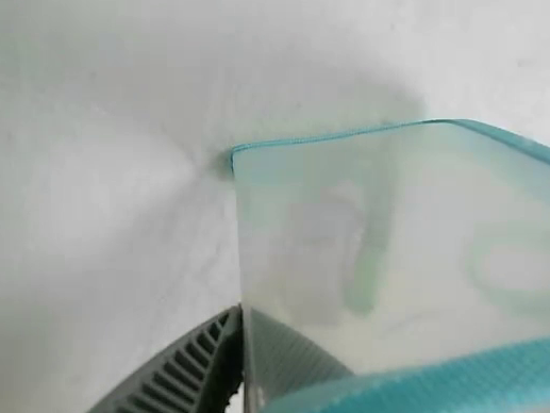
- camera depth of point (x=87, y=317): 27 centimetres.
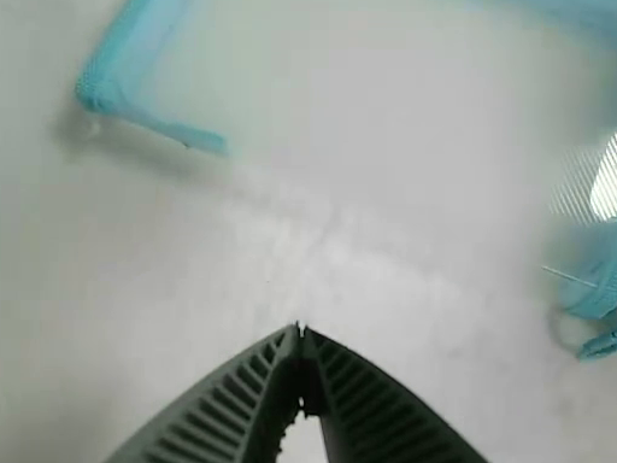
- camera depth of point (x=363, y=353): 22 centimetres.
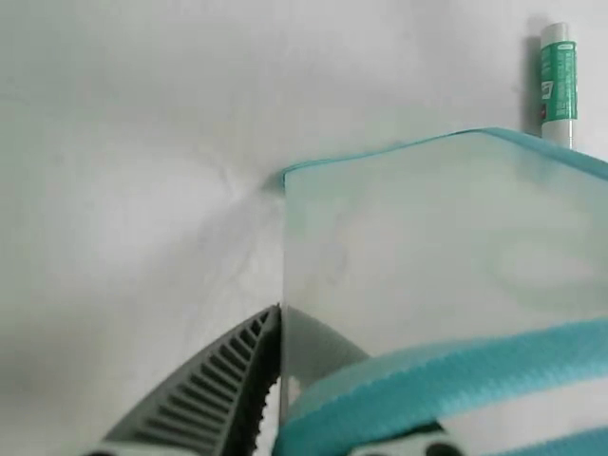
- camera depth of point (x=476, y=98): 28 centimetres.
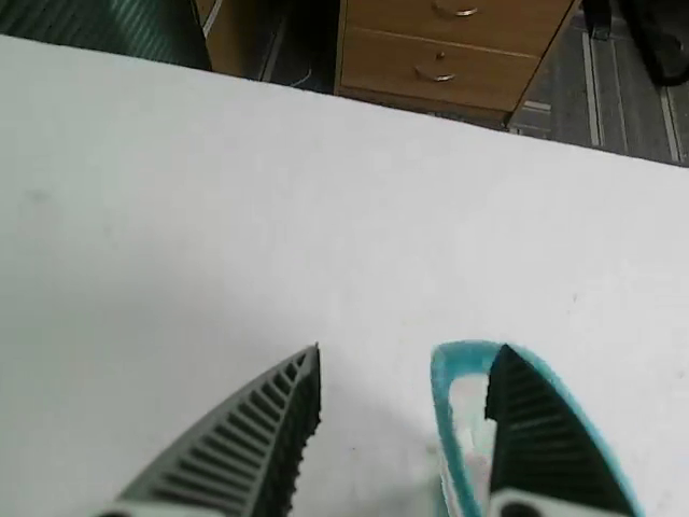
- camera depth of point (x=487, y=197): 42 centimetres.
